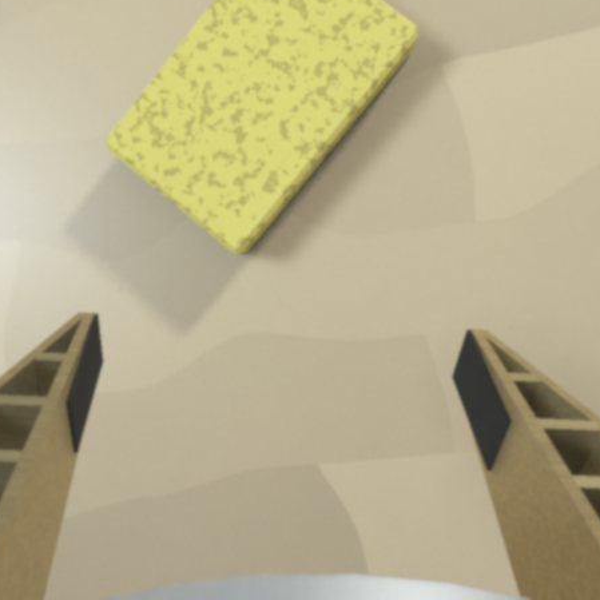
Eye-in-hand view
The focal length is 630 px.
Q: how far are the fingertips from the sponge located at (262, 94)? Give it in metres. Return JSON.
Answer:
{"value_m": 0.147}
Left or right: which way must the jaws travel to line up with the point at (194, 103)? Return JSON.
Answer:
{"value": "left"}
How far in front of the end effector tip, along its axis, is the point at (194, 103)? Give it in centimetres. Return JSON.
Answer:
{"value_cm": 14.7}
